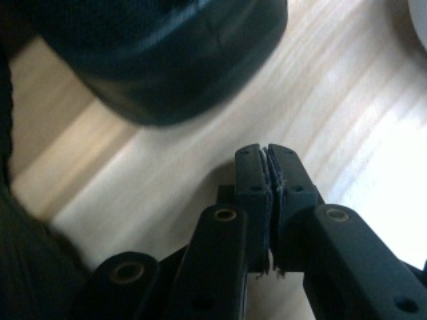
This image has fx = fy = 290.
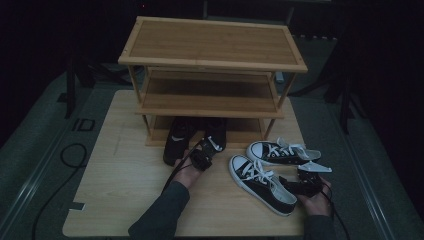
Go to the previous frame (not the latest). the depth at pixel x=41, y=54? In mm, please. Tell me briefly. Seen from the camera, pixel x=41, y=54 lies at a depth of 154mm.
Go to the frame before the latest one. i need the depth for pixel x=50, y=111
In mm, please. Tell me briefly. The camera is separated from pixel x=50, y=111 by 144mm.
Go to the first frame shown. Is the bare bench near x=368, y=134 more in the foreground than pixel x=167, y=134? yep
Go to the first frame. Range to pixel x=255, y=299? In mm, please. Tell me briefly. Seen from the camera, pixel x=255, y=299 lies at a depth of 105mm.
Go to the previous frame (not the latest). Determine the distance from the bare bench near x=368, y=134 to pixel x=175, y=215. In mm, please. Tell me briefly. Between the bare bench near x=368, y=134 and pixel x=175, y=215, the distance is 84mm.
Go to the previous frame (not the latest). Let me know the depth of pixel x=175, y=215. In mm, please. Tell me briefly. From the lens, pixel x=175, y=215 is about 121mm away.
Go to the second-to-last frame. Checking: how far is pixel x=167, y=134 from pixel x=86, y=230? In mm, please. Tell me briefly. The distance from pixel x=167, y=134 to pixel x=86, y=230 is 54mm.
